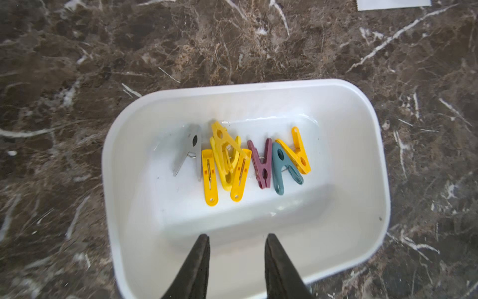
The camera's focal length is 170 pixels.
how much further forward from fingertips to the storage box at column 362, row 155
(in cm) 9.6
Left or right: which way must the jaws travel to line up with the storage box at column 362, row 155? right
